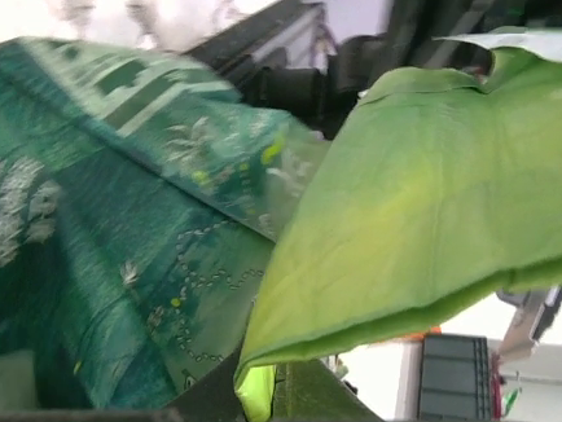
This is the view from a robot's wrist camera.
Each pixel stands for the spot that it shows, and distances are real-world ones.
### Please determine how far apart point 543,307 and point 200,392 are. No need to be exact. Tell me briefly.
Somewhere around 26 inches.

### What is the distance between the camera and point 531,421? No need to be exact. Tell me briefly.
Somewhere near 91 inches.

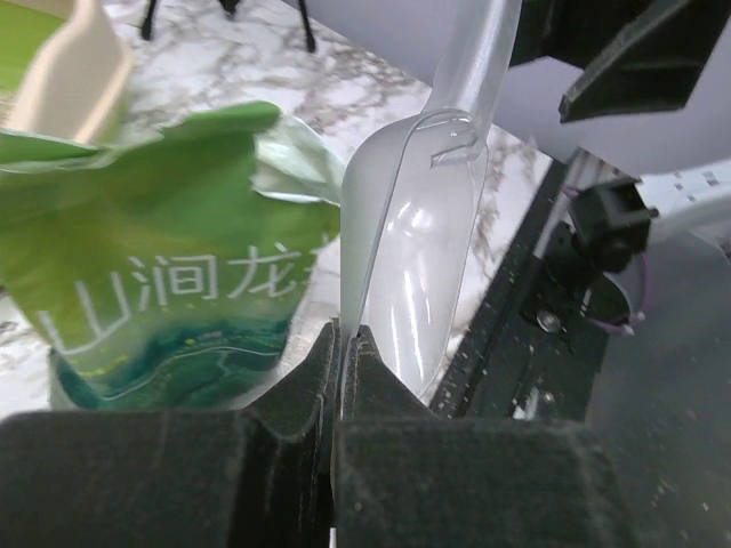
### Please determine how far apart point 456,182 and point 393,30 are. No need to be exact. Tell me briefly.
Somewhere around 29 inches.

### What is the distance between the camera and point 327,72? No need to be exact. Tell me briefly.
Somewhere near 28 inches.

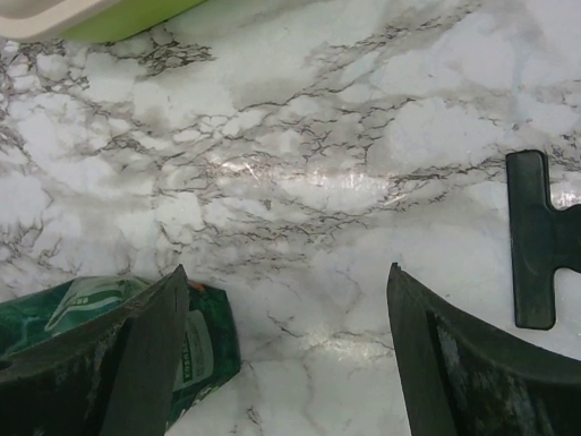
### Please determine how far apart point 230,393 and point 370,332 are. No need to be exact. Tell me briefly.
Somewhere around 5 inches.

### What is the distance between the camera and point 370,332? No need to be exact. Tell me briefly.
Somewhere near 11 inches.

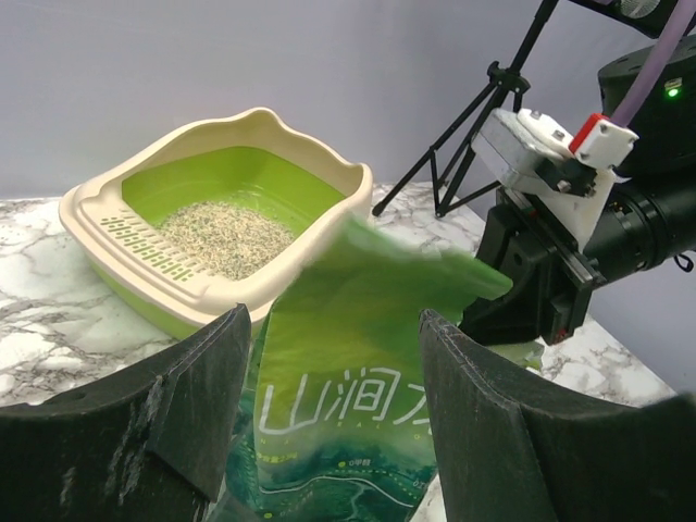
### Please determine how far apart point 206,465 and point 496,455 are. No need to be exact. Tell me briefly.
Somewhere around 3 inches.

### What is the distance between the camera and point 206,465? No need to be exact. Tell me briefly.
Somewhere near 4 inches.

